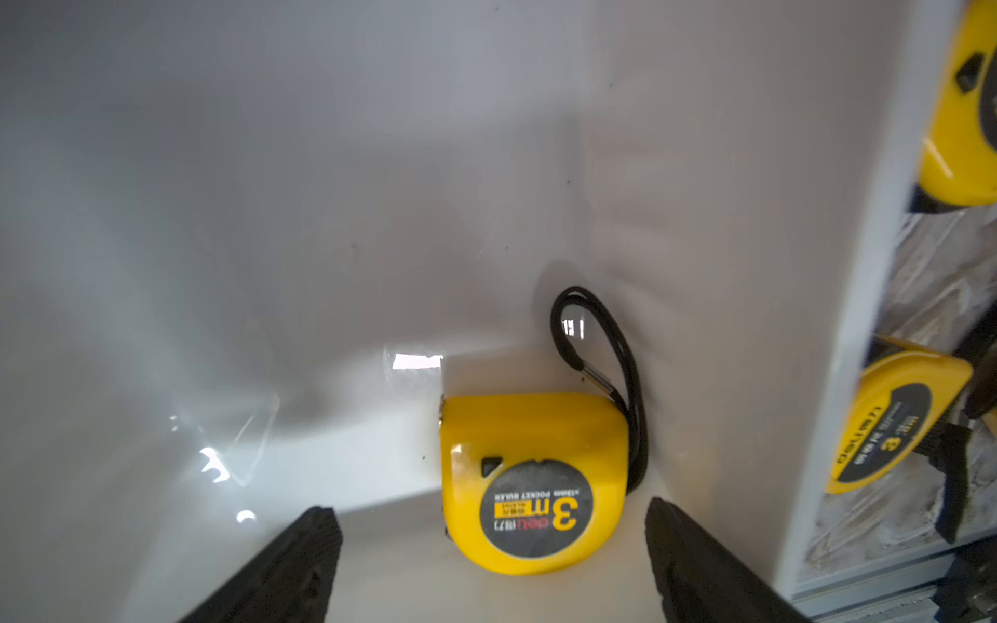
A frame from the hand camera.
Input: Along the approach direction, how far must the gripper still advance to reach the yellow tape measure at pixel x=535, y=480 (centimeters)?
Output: roughly 1.0 centimeters
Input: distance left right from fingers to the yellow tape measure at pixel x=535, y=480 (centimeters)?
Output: 1.2 centimeters right
